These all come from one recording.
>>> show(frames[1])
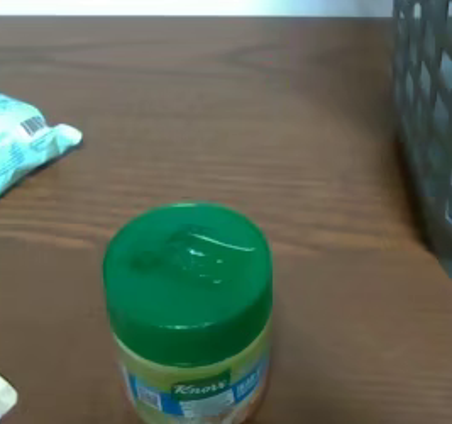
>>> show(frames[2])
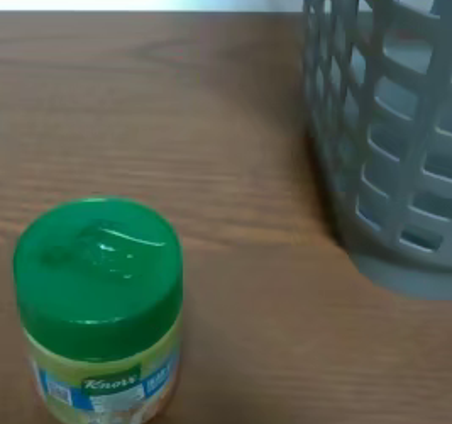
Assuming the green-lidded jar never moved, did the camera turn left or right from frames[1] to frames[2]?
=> Right
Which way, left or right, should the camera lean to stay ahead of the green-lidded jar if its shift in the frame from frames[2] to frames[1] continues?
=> Right
